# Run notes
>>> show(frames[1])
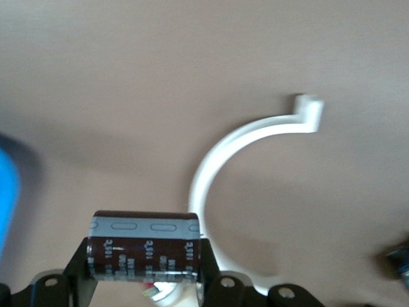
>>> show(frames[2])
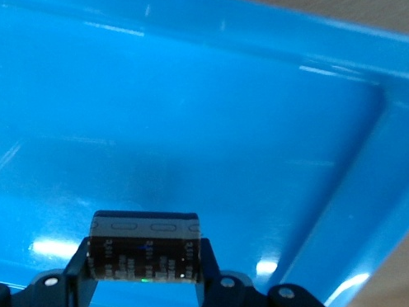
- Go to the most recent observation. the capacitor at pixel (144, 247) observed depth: 5.4 inches
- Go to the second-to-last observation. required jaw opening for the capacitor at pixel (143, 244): 1.2 inches
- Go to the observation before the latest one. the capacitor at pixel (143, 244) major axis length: 1.9 inches
